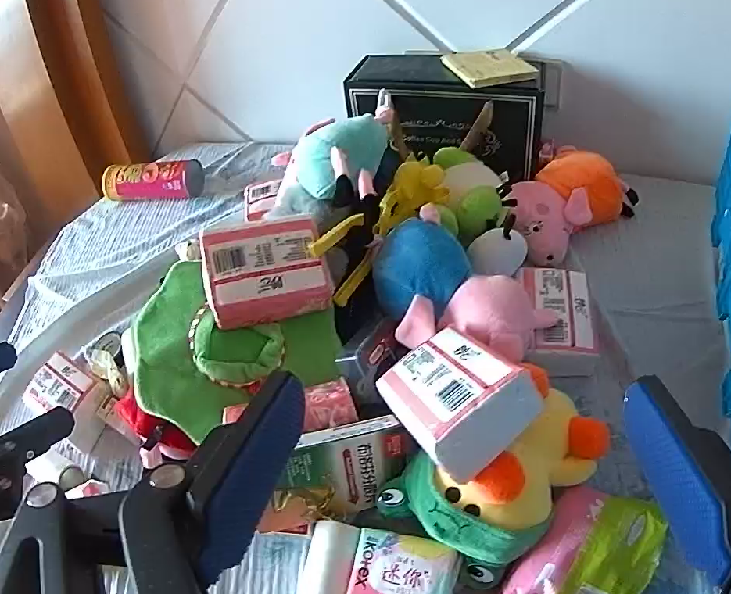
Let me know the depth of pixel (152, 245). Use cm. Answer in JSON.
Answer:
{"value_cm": 75.1}
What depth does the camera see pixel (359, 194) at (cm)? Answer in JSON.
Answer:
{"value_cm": 49.3}
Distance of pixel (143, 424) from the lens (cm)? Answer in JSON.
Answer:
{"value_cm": 42.8}
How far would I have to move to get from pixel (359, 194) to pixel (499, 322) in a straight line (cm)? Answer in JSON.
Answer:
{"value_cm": 19.6}
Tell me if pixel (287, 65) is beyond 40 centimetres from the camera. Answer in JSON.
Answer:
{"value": true}
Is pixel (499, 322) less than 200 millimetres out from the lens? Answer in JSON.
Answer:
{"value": false}
